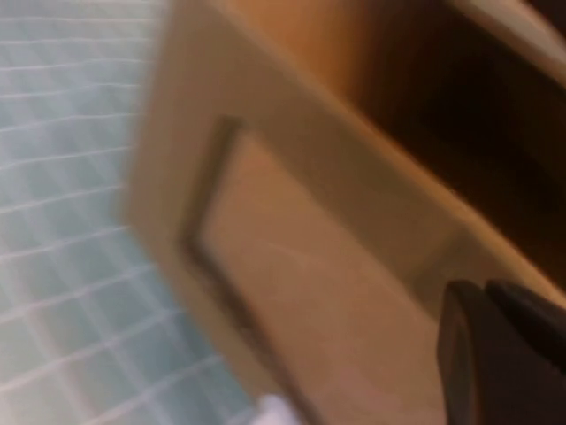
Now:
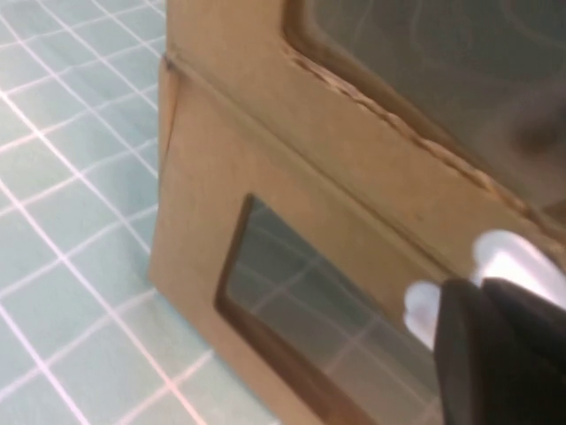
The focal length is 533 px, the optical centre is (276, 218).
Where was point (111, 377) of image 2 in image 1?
[164, 355]
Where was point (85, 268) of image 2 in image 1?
[147, 281]
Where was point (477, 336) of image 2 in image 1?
on the gripper
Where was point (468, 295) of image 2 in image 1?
on the gripper
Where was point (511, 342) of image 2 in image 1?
on the gripper
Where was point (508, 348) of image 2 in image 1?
on the gripper
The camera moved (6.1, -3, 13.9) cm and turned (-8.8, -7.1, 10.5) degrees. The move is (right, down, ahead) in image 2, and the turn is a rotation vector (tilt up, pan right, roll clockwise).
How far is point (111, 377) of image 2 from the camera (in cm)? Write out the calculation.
In image 1: (164, 355)
Lens distortion: small
Corrected for the turn = (164, 355) rotated by (8.8, 7.1, -10.5) degrees = (252, 281)
Shift in x = 252 - 111 = 141 px
Pixels from centre = 252 - 276 = -24 px
Depth = (focal length · move right - pixels from centre · move ahead) / shift = (533 · 6.1 - (-24) · 13.9) / 141 = (3251.3 - (-333.6)) / 141 = 3584.9 / 141 = 25.4 cm
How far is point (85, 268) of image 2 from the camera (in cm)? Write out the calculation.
In image 1: (147, 281)
Lens distortion: small
Corrected for the turn = (147, 281) rotated by (8.8, 7.1, -10.5) degrees = (222, 215)
Shift in x = 222 - 85 = 137 px
Pixels from centre = 222 - 276 = -54 px
Depth = (focal length · move right - pixels from centre · move ahead) / shift = (533 · 6.1 - (-54) · 13.9) / 137 = (3251.3 - (-750.6)) / 137 = 4001.9 / 137 = 29.2 cm
